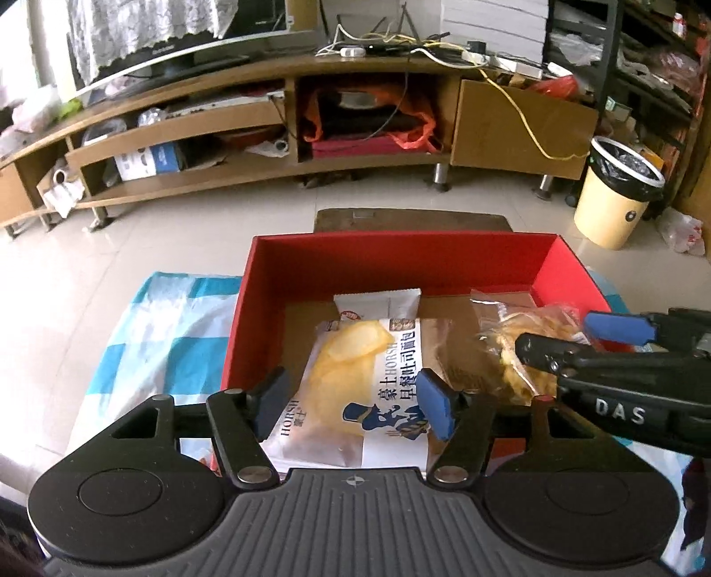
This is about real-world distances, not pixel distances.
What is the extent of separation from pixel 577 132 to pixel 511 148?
0.215 metres

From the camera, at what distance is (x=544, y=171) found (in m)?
0.770

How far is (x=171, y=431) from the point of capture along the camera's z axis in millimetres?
71

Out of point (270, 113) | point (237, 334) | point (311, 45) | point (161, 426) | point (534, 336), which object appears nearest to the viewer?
point (161, 426)

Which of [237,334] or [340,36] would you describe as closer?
[237,334]

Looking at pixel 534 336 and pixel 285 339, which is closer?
pixel 534 336

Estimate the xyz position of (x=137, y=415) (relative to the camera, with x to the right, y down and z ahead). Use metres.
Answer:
(-0.062, 0.033, 0.076)

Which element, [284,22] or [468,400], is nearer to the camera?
[468,400]

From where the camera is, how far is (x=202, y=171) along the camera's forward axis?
0.802 meters

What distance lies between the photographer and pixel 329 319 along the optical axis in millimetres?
284

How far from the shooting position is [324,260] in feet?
0.897

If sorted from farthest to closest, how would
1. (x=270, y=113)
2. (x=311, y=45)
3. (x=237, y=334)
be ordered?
(x=311, y=45), (x=270, y=113), (x=237, y=334)

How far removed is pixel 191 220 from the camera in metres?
0.847

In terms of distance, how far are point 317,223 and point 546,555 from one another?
41.9 cm

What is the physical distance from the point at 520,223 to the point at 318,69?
2.176 feet

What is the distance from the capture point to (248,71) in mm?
613

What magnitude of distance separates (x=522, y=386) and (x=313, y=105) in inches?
30.18

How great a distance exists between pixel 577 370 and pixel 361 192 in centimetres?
87.6

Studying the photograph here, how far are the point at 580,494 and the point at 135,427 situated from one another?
4.27 inches

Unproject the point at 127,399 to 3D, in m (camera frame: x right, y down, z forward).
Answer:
(-0.186, 0.081, 0.217)

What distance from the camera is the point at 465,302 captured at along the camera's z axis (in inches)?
11.81

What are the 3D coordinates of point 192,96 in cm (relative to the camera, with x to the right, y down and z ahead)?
(-42.1, -53.0, 66.7)

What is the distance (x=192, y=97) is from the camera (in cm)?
66.4
